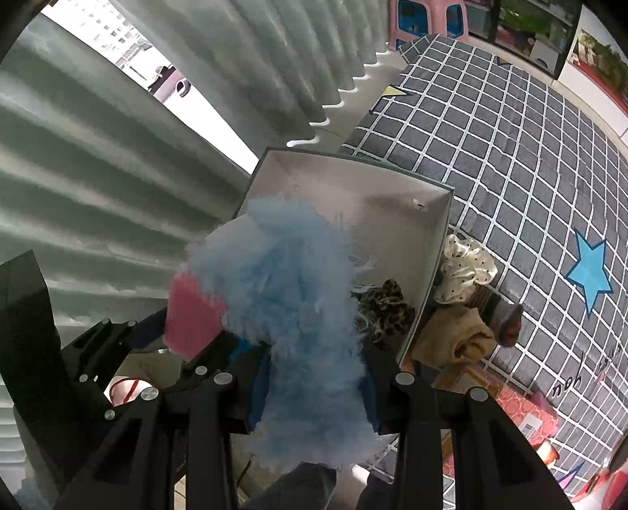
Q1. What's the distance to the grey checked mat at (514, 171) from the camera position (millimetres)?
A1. 261 mm

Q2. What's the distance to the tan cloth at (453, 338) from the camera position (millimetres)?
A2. 193 mm

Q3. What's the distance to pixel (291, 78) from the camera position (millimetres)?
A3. 724 mm

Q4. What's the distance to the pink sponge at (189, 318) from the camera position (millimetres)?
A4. 150 mm

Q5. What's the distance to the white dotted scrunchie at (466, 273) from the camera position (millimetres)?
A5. 218 mm

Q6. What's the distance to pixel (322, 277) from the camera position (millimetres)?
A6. 97 mm

